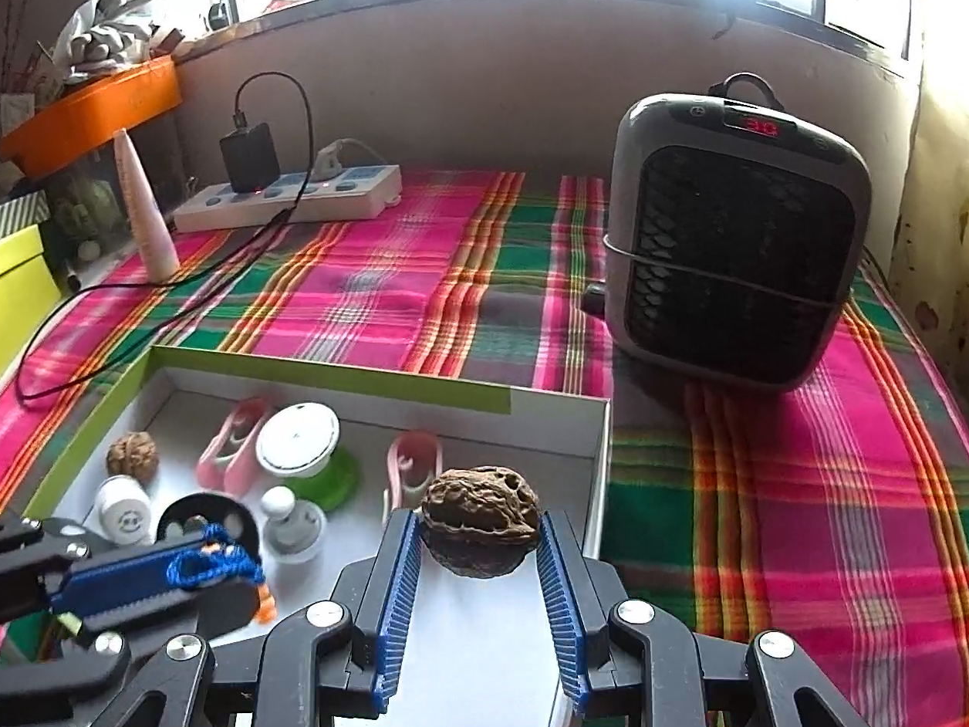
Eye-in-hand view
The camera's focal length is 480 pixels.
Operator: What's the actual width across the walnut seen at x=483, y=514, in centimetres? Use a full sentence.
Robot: A grasp on the walnut seen at x=483, y=514 requires a jaw opening of about 2.8 centimetres.
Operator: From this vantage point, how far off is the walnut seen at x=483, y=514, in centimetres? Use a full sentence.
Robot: Relative to the camera, the walnut seen at x=483, y=514 sits at a depth of 10.8 centimetres.
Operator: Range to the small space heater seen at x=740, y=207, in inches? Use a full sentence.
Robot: The depth of the small space heater seen at x=740, y=207 is 6.1 inches.
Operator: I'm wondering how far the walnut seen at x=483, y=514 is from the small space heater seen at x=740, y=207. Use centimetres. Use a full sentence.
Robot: The actual distance between the small space heater seen at x=740, y=207 and the walnut seen at x=483, y=514 is close to 15.2 centimetres.
